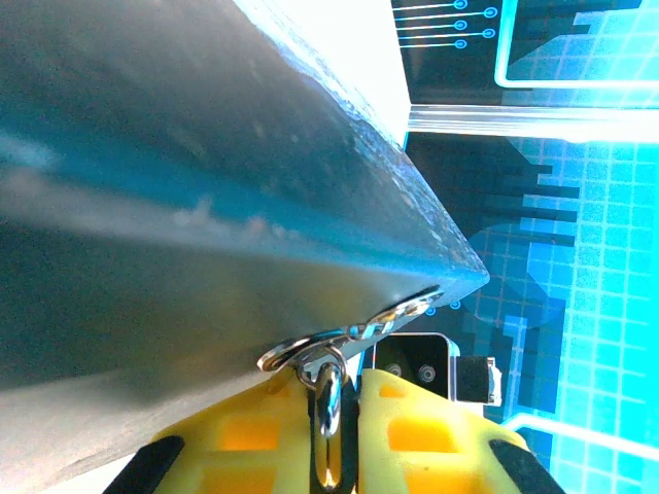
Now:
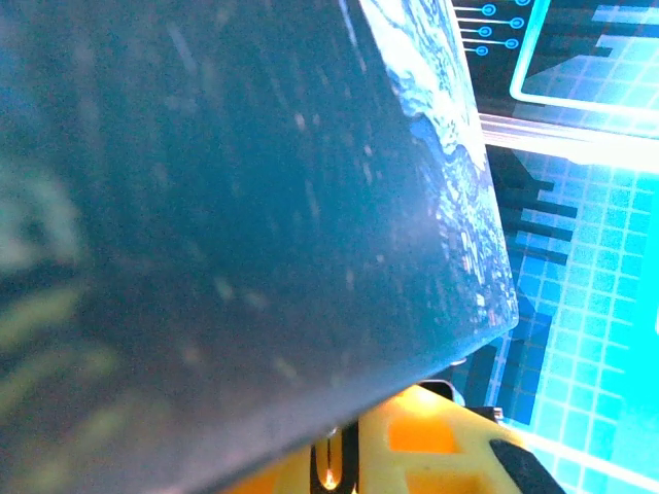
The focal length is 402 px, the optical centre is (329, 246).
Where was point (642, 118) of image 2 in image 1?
[633, 90]
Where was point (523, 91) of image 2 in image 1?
[508, 77]
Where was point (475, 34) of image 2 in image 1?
[451, 29]
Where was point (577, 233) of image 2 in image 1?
[581, 213]
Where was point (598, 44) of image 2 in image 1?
[575, 22]
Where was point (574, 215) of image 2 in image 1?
[576, 195]
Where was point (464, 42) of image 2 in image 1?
[442, 38]
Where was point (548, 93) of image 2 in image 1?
[533, 76]
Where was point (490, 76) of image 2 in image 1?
[473, 68]
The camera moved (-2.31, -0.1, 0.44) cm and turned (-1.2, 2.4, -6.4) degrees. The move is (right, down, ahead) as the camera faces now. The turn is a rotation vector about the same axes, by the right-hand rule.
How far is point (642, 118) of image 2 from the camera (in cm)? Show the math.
In image 1: (633, 90)
Lens distortion: small
With the camera's turn undone = (633, 90) rotated by (1.2, -2.4, 6.4) degrees = (625, 118)
Parallax in x = 625 - 642 = -17 px
Pixels from centre = 625 - 329 = 296 px
Depth = (focal length * move right - pixels from centre * move ahead) / parallax = (402 * (-2.31) - 296 * 0.44) / (-17) = (-928.62 - 130.24) / (-17) = -1058.86 / (-17) = 62.3 cm
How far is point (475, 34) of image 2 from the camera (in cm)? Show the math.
In image 1: (451, 29)
Lens distortion: small
With the camera's turn undone = (451, 29) rotated by (1.2, -2.4, 6.4) degrees = (458, 35)
Parallax in x = 458 - 475 = -17 px
Pixels from centre = 458 - 329 = 129 px
Depth = (focal length * move right - pixels from centre * move ahead) / parallax = (402 * (-2.31) - 129 * 0.44) / (-17) = (-928.62 - 56.76) / (-17) = -985.38 / (-17) = 58.0 cm
